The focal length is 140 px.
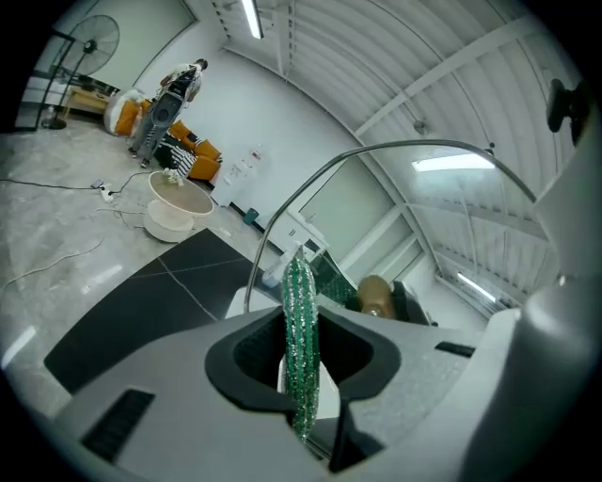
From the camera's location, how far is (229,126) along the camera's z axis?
221.1 cm

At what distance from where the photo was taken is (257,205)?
2736 millimetres

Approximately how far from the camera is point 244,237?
218.2cm

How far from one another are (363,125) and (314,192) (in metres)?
1.53

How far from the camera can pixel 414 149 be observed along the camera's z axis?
5.376 feet

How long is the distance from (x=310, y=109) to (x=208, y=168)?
7.456ft

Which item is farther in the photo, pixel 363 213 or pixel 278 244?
pixel 363 213

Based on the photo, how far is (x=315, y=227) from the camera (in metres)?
3.05

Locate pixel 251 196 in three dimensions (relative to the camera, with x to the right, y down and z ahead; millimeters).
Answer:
(-928, -837, 2672)

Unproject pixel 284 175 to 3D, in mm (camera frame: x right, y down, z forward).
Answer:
(-272, -1228, 2623)

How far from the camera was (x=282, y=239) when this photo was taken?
2520 millimetres

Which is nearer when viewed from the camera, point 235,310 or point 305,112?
point 235,310

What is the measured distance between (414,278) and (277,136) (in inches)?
205.80

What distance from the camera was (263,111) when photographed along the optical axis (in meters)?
2.18

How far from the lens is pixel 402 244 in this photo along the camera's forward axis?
3.27 meters

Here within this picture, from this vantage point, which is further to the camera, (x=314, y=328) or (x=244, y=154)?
(x=244, y=154)

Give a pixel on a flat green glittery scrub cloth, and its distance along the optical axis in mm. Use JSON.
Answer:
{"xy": [302, 344], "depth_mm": 75}

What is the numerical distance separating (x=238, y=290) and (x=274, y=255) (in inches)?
83.91
